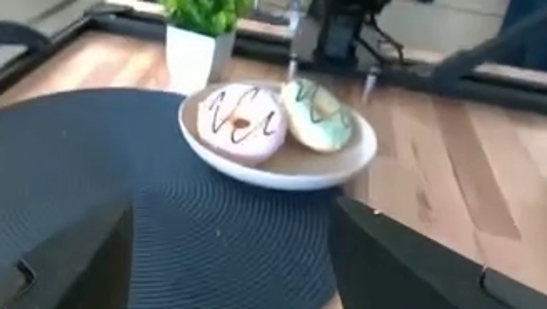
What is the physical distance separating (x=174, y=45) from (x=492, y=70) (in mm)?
491

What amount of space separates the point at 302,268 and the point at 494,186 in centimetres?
27.1

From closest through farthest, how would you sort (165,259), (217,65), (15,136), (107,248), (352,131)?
(107,248)
(165,259)
(15,136)
(352,131)
(217,65)

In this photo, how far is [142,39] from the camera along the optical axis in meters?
0.789

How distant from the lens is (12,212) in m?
0.411

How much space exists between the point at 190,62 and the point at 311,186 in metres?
0.262

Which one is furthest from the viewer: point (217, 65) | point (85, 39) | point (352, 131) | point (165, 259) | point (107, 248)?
point (85, 39)

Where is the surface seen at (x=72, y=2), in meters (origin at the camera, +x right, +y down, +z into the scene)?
(-1.361, -1.031, 3.471)

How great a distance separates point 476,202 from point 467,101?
0.889ft

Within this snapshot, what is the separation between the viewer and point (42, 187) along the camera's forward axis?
17.53 inches

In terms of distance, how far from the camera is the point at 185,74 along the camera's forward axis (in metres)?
0.678

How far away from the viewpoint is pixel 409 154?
2.043 ft

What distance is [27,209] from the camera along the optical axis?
1.373 feet

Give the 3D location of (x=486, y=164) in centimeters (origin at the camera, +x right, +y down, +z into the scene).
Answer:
(23.1, 1.0, 63.5)

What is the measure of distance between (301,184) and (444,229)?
136 mm

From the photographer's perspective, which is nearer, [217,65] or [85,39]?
[217,65]

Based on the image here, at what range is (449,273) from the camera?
0.079 m

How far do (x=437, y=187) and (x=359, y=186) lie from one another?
84 mm

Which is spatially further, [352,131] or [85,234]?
[352,131]

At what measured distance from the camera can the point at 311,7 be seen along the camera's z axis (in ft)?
2.509

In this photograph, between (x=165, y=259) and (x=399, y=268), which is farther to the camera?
(x=165, y=259)

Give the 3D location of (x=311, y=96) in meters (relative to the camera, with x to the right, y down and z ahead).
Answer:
(0.037, -0.061, 0.565)

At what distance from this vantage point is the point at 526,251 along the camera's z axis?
0.506 meters
